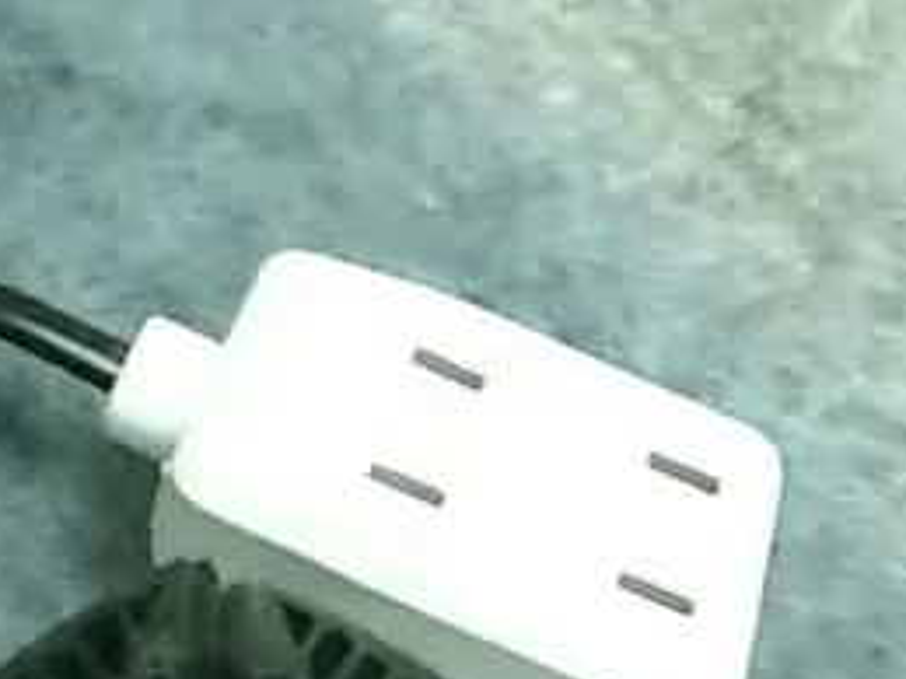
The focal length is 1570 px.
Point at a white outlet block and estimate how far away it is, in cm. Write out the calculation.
Pixel: (477, 533)
Opposite edges: (141, 338), (751, 643)
Size in pixels = sqrt((751 - 141)^2 + (643 - 338)^2) = 682 px
Actual size: about 5.7 cm
Depth = focal length * actual size / size in pixels = 1570 * 5.7 / 682 = 13.1 cm
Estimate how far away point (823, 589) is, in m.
0.152
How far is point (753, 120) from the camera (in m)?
0.152
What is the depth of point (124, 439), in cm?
13.8
